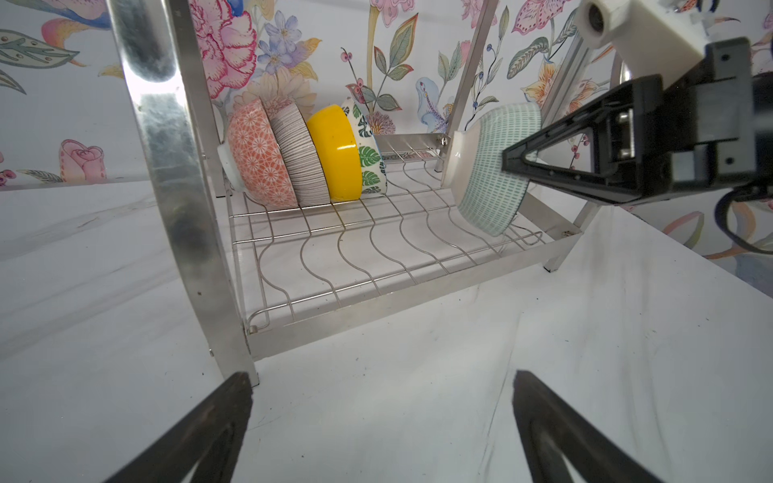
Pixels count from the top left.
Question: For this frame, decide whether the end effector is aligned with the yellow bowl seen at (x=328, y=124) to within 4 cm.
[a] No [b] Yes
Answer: a

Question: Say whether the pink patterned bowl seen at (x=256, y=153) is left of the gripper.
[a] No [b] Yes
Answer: b

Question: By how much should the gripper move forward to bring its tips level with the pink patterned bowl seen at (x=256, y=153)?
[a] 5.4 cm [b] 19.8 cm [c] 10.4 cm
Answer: b

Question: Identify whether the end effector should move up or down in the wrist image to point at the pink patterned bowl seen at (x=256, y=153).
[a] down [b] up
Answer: b

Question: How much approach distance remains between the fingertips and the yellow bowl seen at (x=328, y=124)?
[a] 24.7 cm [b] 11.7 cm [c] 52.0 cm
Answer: a

